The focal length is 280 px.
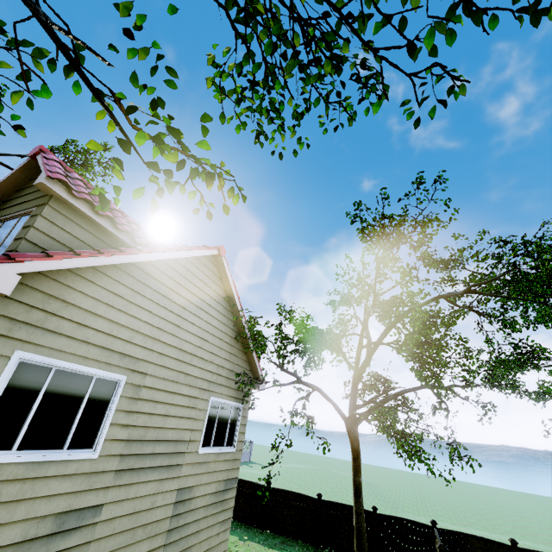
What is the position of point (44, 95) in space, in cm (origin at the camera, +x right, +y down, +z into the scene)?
(-244, -191, 291)

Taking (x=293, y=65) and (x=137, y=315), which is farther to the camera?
(x=137, y=315)

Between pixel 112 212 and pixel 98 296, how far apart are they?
2.44m

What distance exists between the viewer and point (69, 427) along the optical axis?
181 inches

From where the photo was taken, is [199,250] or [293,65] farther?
[199,250]

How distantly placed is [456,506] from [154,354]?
130 feet

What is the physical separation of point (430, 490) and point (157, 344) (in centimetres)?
4922

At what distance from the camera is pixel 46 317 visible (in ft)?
14.4

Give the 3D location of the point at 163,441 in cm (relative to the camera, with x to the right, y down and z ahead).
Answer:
(-257, 378, 631)

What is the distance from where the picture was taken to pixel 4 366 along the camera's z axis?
12.7 feet

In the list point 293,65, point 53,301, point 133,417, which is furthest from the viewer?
point 133,417

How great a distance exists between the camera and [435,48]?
311 centimetres

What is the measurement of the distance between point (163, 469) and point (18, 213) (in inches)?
241

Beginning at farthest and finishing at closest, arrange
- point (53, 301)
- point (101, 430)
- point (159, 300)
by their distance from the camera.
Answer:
1. point (159, 300)
2. point (101, 430)
3. point (53, 301)

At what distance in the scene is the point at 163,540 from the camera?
6094mm

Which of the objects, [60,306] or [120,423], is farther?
[120,423]

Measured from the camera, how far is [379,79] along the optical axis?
438 cm

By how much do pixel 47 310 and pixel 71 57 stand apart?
3.61 metres

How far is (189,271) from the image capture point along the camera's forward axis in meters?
7.53

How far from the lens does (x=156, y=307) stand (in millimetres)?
6398

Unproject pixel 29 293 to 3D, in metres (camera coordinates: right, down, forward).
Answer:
(-3.75, 0.27, 4.20)

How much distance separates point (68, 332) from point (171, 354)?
2455 millimetres

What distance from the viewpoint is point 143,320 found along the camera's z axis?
603cm
